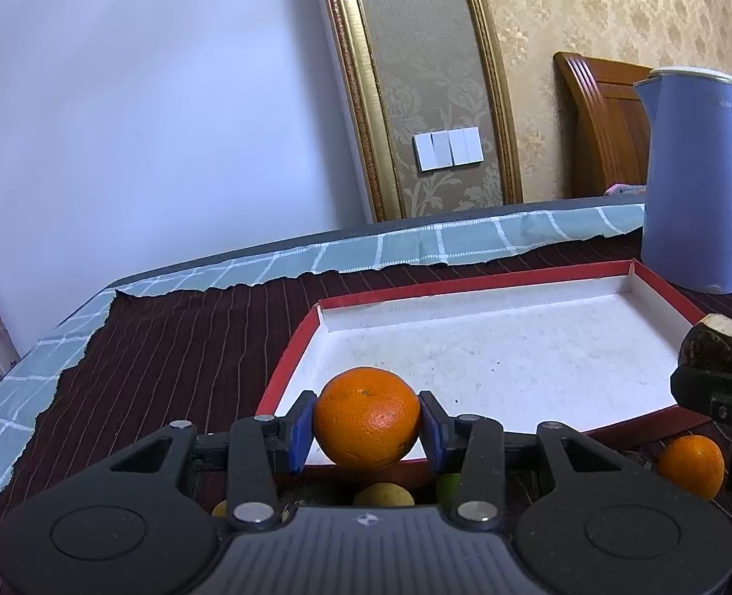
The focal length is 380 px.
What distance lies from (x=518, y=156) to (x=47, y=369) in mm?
1107

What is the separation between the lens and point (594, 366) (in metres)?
0.238

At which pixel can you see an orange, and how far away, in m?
(368, 418), 0.125 m

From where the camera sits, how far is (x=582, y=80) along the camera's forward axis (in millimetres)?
820

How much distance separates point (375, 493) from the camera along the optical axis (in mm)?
169

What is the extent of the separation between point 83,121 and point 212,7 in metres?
0.453

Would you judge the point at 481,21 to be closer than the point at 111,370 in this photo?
No

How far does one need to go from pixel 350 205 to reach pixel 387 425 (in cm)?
88.5

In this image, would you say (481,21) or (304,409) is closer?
(304,409)

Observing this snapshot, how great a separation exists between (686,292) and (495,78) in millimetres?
746

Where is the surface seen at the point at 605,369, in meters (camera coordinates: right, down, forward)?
(0.172, 0.051, 0.232)

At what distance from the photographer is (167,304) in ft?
1.736

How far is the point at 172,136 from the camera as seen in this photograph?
2.672 ft

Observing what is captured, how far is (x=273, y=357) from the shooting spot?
1.112 ft

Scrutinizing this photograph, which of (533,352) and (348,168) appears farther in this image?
(348,168)

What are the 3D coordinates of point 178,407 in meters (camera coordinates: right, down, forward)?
(-0.164, 0.095, 0.296)

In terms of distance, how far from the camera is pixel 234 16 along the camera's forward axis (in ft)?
2.358

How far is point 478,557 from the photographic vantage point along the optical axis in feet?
0.155

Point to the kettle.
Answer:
(697, 183)
